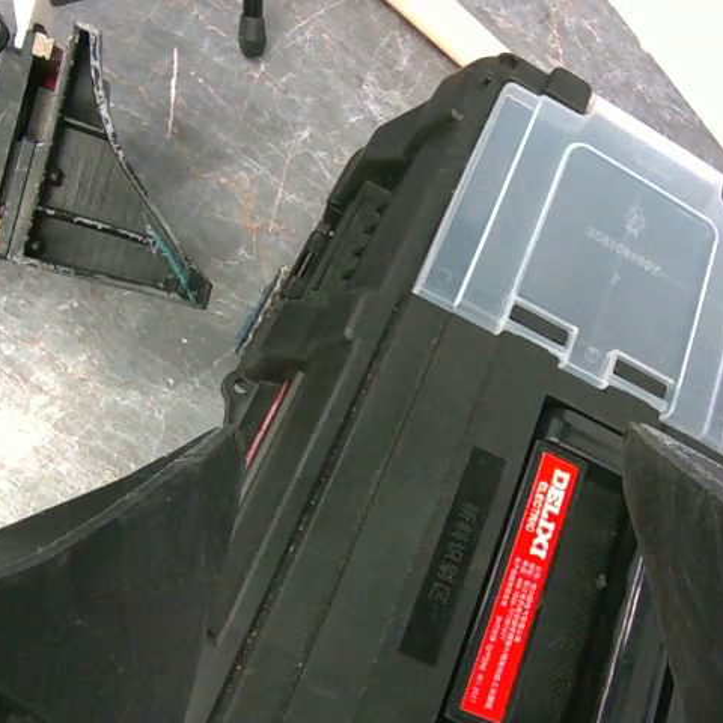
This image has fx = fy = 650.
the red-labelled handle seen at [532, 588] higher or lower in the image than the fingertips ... lower
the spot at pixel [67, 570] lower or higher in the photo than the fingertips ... lower
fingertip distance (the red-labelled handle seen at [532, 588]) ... 0.091 meters
